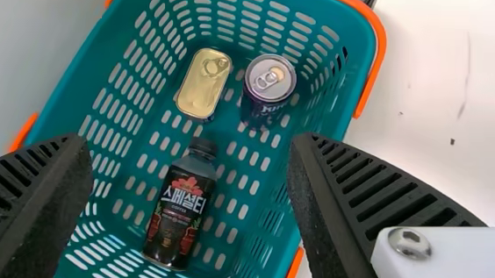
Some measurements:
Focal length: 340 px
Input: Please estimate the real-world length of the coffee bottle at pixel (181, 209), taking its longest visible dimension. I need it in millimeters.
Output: 160
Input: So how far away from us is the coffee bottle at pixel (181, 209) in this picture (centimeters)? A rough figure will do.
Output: 42
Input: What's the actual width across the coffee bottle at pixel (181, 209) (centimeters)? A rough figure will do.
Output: 6
